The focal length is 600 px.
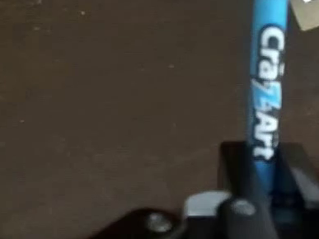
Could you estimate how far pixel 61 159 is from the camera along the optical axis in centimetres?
29.7

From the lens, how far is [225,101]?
0.273 m

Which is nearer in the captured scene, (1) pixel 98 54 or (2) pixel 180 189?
(1) pixel 98 54

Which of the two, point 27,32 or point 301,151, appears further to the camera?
point 27,32

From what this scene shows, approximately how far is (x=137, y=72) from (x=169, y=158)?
0.056 metres

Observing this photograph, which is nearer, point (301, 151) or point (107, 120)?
point (301, 151)

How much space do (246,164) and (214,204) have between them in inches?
0.64

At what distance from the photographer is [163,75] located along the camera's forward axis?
26.3cm

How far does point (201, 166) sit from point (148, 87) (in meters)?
0.057

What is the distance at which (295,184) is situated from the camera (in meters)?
0.144

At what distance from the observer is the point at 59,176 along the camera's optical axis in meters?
0.306

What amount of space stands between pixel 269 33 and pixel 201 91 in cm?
12.0

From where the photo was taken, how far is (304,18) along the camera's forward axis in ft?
0.722

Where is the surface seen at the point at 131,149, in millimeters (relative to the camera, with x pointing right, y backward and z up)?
(-14, -293, -15)

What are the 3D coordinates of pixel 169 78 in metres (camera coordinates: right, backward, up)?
(0.004, -0.264, 0.018)

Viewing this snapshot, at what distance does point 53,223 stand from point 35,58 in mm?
112

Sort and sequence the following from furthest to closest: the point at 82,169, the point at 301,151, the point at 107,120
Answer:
the point at 82,169 > the point at 107,120 > the point at 301,151

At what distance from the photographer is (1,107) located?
275 mm

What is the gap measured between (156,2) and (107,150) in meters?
0.086

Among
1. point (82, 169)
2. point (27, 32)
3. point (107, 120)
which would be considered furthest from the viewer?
point (82, 169)

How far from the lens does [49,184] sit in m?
0.309

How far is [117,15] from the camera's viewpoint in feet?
0.795

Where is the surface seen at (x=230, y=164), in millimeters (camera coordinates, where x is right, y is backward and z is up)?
(18, -155, -11)
